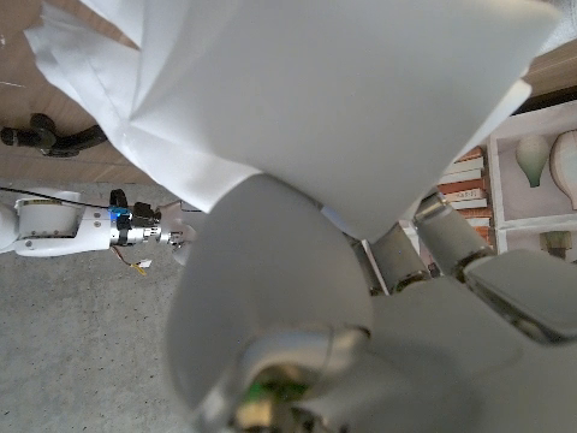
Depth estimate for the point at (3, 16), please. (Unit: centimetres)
approximately 23.3 centimetres
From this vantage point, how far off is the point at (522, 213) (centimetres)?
approximately 48.0 centimetres
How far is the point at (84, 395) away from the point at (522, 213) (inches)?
approximately 44.9 inches
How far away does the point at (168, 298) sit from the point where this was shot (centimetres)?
approximately 93.7 centimetres
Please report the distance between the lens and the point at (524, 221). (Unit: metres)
approximately 0.478 metres
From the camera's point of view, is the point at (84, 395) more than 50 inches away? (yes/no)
no
